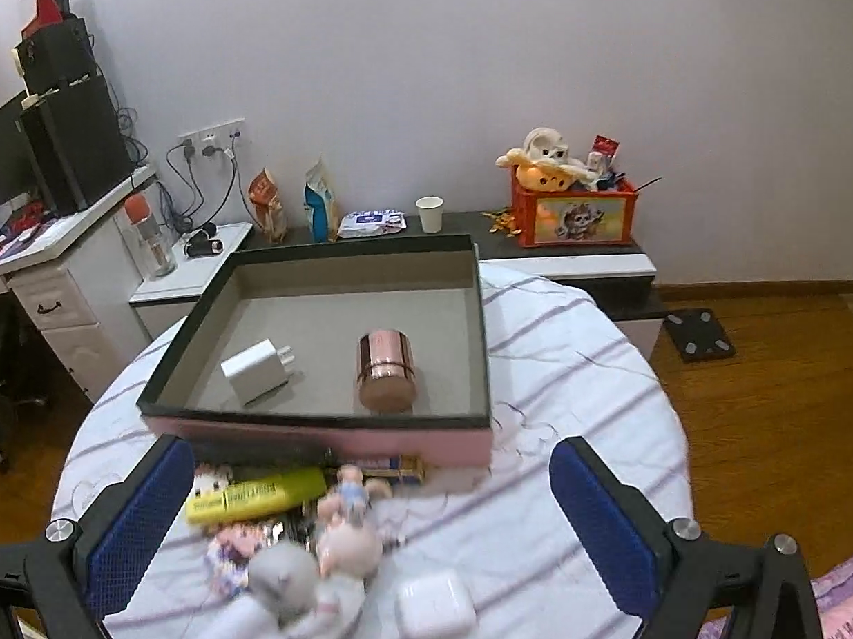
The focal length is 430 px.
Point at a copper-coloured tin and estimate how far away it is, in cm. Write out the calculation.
Location: (386, 372)
Opposite edges: (357, 371), (414, 371)
Size in the image = 414 - 357 = 57 px
Actual size ~ 4.4 cm
Distance = focal length * actual size / size in the image = 430 * 4.4 / 57 = 33.2 cm
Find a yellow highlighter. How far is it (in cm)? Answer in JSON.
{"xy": [257, 494], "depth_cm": 27.1}
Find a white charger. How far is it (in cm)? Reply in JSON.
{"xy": [258, 374], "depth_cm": 36.2}
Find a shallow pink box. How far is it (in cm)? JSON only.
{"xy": [322, 441], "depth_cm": 28.9}
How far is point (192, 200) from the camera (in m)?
1.328
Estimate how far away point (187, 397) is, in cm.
38.2
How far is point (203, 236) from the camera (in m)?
1.268
